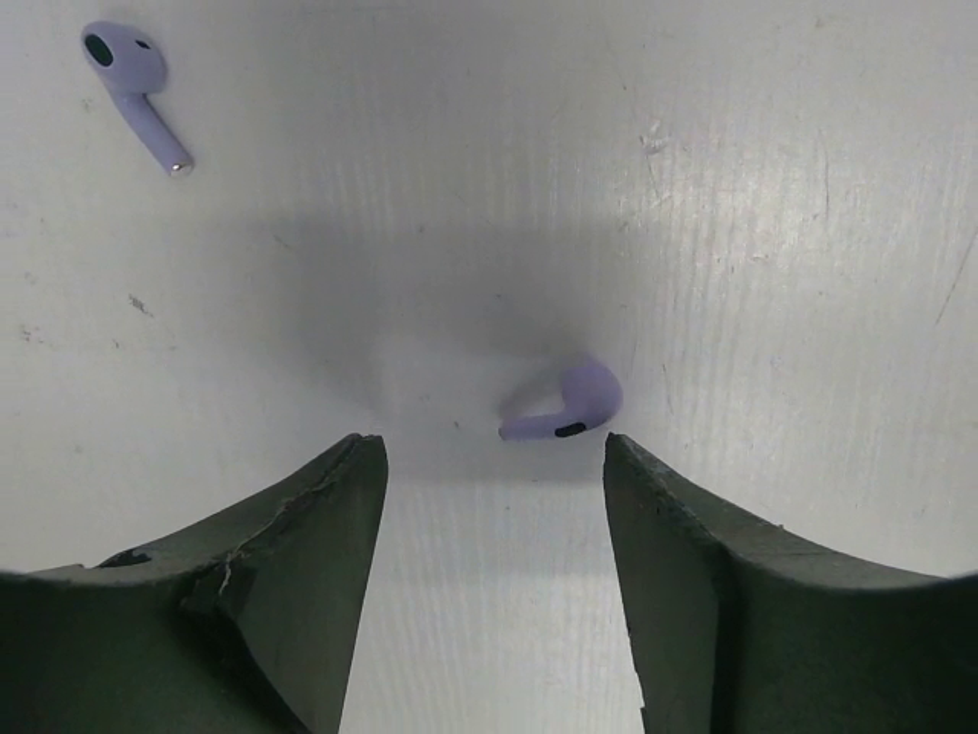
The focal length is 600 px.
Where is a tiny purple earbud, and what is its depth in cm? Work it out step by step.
Pixel: (130, 68)
Edge pixels: (120, 109), (164, 82)
Size in the image = √((164 - 120)² + (109 - 82)²) = 52 px
Real size ≈ 1.2 cm
Distance = focal length · real size / size in the image = 600 · 1.2 / 52 = 13.8 cm
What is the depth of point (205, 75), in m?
0.137
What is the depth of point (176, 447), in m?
0.169
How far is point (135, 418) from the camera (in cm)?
16.7
